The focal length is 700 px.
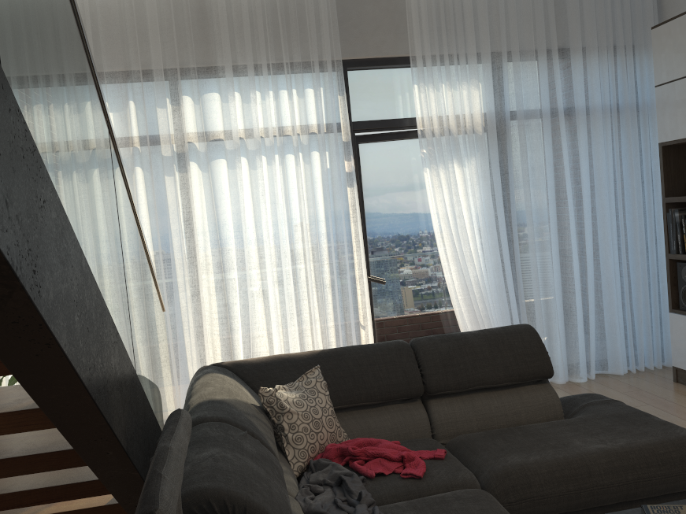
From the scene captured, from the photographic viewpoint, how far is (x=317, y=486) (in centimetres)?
252

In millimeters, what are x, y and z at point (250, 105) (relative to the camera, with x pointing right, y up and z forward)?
(-610, 1003, 4647)

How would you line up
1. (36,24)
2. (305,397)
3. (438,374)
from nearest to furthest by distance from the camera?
(36,24) < (305,397) < (438,374)

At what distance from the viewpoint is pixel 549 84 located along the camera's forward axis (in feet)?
16.7

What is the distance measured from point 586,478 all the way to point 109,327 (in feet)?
6.12

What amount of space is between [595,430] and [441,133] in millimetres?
2565

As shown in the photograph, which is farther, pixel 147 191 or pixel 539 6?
pixel 539 6

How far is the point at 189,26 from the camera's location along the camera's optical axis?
4589 millimetres

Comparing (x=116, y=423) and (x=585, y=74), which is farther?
(x=585, y=74)

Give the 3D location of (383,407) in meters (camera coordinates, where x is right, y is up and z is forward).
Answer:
(0.19, -0.69, 3.22)

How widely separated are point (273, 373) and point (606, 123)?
3.32 metres

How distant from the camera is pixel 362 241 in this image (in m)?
4.83

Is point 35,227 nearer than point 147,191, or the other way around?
point 35,227

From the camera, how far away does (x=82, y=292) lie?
1.35 meters

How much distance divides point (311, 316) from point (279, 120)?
134 centimetres

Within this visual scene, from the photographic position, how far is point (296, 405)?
2.91 metres

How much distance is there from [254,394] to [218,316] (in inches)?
67.2

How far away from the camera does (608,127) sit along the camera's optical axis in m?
5.10

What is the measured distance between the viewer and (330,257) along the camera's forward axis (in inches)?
189

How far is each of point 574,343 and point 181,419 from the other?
4091 millimetres

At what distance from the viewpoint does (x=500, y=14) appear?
4.86 m

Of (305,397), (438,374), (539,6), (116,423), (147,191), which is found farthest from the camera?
(539,6)

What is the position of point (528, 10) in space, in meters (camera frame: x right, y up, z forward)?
(1.32, 1.75, 4.93)
